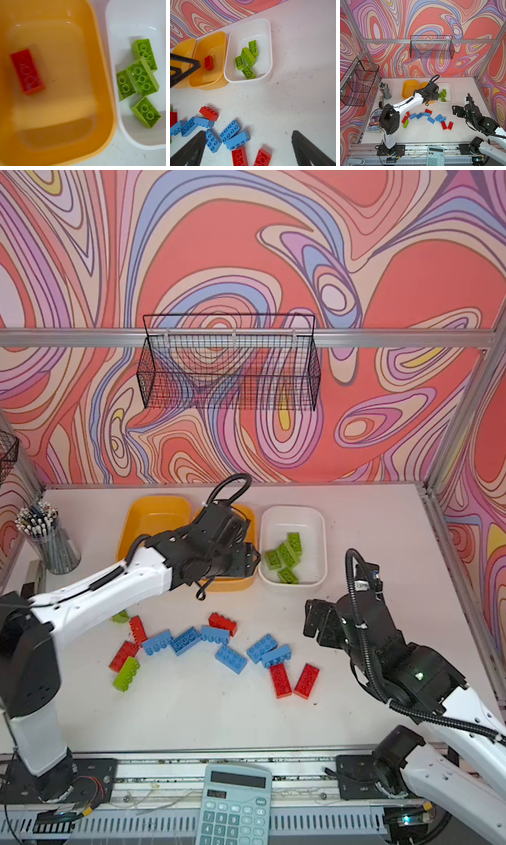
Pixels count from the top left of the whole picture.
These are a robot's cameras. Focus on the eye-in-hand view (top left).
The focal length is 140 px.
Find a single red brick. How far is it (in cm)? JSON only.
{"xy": [27, 72], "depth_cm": 22.0}
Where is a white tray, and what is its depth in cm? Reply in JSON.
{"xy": [159, 143], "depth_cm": 21.1}
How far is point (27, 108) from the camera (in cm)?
23.0
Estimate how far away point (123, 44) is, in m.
0.29
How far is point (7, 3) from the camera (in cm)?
21.1
